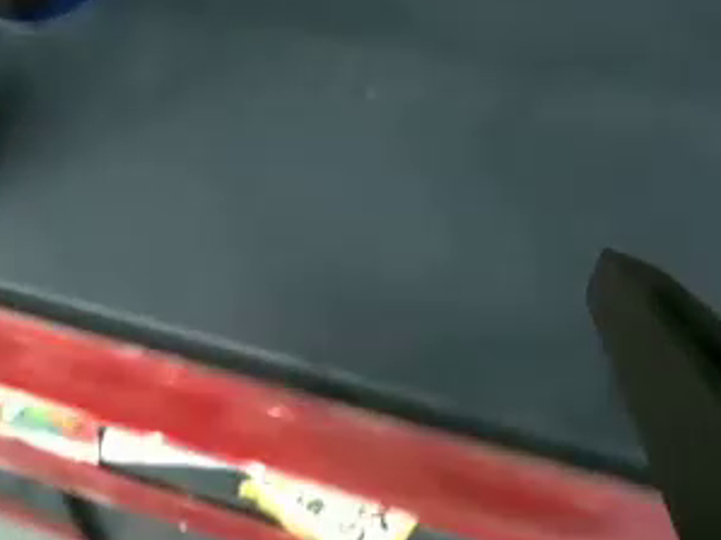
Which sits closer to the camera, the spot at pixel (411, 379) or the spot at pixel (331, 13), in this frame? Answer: spot at pixel (411, 379)
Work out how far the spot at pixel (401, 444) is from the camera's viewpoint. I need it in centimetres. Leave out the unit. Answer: 24.8
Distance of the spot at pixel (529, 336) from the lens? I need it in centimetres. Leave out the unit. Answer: 25.7
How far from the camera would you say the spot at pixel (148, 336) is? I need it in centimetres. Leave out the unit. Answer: 25.7
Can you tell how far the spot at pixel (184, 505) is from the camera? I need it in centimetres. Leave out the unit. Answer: 65.3
